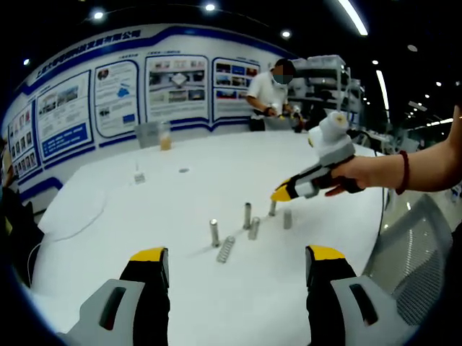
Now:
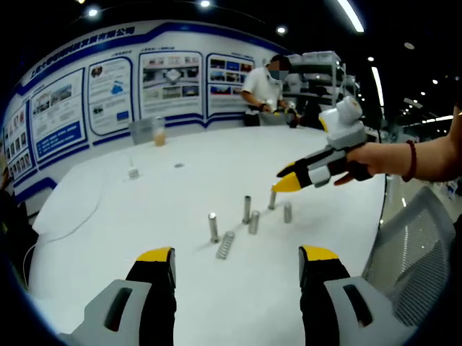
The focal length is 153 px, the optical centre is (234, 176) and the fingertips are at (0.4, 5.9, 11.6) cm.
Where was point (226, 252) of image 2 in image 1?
[226, 256]
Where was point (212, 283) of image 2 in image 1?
[211, 285]
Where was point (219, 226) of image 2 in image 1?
[220, 231]
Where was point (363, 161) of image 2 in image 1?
[350, 175]
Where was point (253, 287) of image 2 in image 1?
[251, 290]
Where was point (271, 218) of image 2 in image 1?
[271, 224]
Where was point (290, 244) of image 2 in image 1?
[289, 249]
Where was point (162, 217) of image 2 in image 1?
[165, 220]
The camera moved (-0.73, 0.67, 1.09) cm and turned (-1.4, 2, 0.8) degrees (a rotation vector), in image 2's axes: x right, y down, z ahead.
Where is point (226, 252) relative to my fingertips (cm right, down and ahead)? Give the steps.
Match in image 1: (226, 256)
Lens distortion: small
With the camera's turn undone = (226, 256) rotated by (1.4, -2, -0.8) degrees = (222, 252)
Parallax in x = 222 - 226 = -4 px, too small to triangulate
Depth ~ 22.3 cm
Right of the camera ~ -1.3 cm
Down from the camera ~ 12.2 cm
From the fingertips = (right, down, depth) - fingertips = (-1.3, 12.2, 22.3) - (0.4, 5.9, 11.6) = (-1.7, 6.3, 10.7) cm
Would the fingertips close on that exact spot? no
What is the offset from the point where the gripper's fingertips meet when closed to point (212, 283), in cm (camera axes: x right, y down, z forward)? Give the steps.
Match in image 1: (211, 285)
Lens distortion: too large to triangulate
Depth ~ 17.3 cm
Right of the camera ~ -3.0 cm
Down from the camera ~ 14.8 cm
From the fingertips = (right, down, depth) - fingertips = (-3.0, 14.8, 17.3) - (0.4, 5.9, 11.6) = (-3.4, 8.9, 5.7) cm
Would the fingertips close on that exact spot? no
